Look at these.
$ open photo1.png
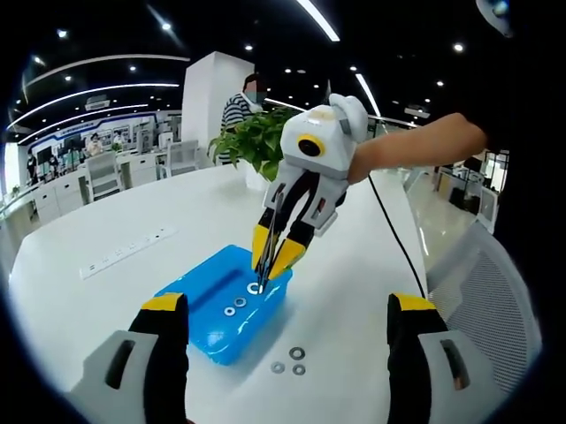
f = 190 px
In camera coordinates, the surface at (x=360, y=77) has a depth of 3.28m.
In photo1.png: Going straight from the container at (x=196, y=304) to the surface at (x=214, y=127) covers 3.23m.
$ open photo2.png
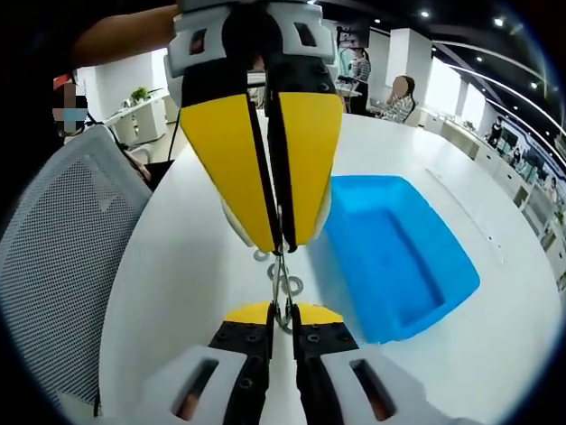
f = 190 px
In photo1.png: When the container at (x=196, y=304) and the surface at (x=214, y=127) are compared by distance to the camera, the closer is the container at (x=196, y=304).
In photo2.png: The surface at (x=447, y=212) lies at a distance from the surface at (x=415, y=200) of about 0.14m.
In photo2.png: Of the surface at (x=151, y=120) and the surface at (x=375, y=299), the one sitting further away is the surface at (x=151, y=120).
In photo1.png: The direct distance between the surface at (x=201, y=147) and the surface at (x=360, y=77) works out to 3.83m.
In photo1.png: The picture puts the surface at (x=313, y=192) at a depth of 0.20m.
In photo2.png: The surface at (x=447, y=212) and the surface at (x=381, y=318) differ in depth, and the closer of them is the surface at (x=381, y=318).
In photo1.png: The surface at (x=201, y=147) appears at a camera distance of 2.88m.
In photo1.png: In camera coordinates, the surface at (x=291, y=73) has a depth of 3.70m.
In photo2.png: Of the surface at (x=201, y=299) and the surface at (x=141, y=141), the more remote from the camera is the surface at (x=141, y=141).
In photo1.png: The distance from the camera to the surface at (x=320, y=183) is 0.20m.
